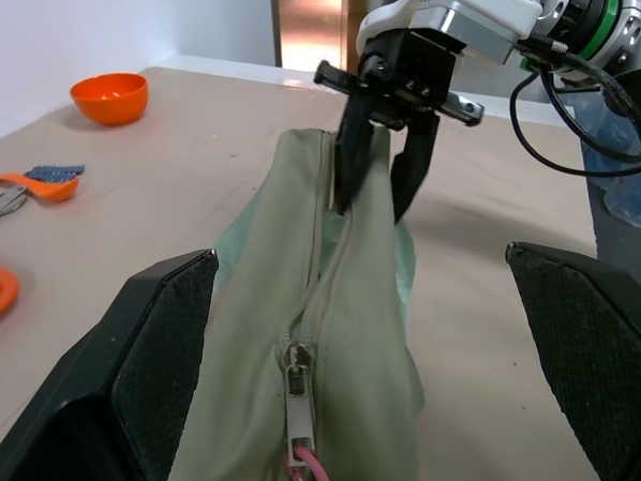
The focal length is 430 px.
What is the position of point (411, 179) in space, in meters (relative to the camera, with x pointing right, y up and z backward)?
(0.056, 0.038, -0.259)

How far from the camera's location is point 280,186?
0.216 meters

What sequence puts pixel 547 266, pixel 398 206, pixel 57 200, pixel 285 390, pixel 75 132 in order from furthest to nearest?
pixel 75 132 > pixel 57 200 > pixel 398 206 > pixel 285 390 > pixel 547 266

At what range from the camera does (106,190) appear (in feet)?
1.603

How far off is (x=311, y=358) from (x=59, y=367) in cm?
8.4

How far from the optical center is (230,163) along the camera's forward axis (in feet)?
1.746

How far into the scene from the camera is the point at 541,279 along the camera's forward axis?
3.42 inches

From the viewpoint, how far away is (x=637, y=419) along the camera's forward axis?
0.061 meters

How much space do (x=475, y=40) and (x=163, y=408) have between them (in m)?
0.180

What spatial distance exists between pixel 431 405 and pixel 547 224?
0.252 meters

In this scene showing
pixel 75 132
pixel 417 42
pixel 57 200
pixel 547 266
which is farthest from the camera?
pixel 75 132

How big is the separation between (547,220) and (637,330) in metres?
0.423

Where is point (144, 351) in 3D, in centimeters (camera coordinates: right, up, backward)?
(-2.7, -1.7, -6.6)

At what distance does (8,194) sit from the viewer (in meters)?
0.470

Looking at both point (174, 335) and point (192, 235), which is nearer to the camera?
point (174, 335)

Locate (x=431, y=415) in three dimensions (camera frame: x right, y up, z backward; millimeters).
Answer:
(74, -116, -279)

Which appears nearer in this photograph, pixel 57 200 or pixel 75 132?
pixel 57 200

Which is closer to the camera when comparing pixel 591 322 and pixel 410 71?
pixel 591 322

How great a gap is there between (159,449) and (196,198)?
1.399ft

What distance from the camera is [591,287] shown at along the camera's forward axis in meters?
0.070

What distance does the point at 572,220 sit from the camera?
437 millimetres

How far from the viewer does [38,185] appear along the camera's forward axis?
0.471m

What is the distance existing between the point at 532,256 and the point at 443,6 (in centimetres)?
13.2
